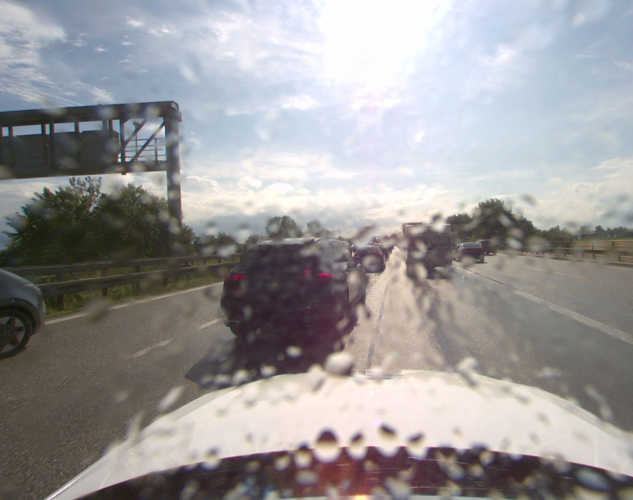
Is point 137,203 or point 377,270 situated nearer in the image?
point 377,270

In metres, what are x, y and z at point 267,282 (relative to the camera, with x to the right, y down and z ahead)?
(-0.64, 0.46, 5.07)

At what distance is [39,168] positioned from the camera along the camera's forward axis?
1731 centimetres

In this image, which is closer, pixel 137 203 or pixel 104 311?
pixel 104 311

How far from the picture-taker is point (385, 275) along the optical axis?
50.7ft

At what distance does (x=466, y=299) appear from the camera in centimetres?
827

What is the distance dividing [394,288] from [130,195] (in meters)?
42.7

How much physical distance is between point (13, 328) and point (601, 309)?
33.4 ft

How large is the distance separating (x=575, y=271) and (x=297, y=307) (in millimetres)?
14928

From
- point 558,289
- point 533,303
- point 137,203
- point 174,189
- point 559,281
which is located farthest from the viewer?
point 137,203

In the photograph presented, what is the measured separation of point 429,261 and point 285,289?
1192cm

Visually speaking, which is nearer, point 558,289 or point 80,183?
point 558,289

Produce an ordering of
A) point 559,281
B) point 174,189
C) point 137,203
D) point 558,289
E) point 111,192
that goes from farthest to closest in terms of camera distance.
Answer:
point 137,203, point 111,192, point 174,189, point 559,281, point 558,289

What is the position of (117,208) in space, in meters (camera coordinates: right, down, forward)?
(-21.77, -4.69, 42.38)

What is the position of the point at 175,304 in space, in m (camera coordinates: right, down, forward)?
(-3.66, 1.43, 9.93)

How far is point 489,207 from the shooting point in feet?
186

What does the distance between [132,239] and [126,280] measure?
4318cm

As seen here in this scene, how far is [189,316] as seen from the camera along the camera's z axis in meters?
8.20

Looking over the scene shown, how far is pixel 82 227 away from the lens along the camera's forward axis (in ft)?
130

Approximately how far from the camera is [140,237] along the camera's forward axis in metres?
48.8

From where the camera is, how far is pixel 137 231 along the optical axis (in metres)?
48.3

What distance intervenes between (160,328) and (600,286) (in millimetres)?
11756

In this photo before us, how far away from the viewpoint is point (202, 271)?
15529 mm
